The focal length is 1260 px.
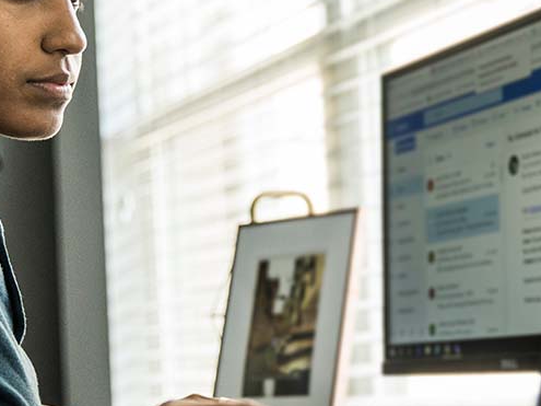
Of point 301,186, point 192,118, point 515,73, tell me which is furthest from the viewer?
point 192,118

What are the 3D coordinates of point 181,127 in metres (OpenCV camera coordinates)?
(-0.21, -0.18, 3.01)

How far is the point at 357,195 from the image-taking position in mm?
2234

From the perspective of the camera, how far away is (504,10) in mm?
1859

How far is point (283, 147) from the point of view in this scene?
2.53 m

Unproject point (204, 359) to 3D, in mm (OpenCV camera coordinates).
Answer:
(-144, 344, 2804)

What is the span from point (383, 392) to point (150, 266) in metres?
1.07

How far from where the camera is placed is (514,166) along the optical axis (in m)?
1.30

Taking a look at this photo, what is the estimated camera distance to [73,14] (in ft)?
4.50

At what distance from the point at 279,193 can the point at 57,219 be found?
5.07 ft

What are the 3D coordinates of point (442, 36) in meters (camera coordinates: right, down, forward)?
(0.28, -0.27, 2.03)

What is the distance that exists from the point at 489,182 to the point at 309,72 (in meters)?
1.12

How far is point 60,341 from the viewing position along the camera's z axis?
3347 millimetres

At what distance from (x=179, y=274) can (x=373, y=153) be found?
2.98ft

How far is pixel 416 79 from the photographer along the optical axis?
1.52 metres

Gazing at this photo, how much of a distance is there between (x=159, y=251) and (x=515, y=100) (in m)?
1.89

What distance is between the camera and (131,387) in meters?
3.24

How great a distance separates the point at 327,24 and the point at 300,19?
0.11m

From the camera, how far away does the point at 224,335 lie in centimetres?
183

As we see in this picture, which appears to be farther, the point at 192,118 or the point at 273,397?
the point at 192,118

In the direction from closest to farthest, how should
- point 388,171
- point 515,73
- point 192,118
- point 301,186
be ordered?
point 515,73 < point 388,171 < point 301,186 < point 192,118

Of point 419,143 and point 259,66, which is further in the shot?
point 259,66

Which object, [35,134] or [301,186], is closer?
[35,134]
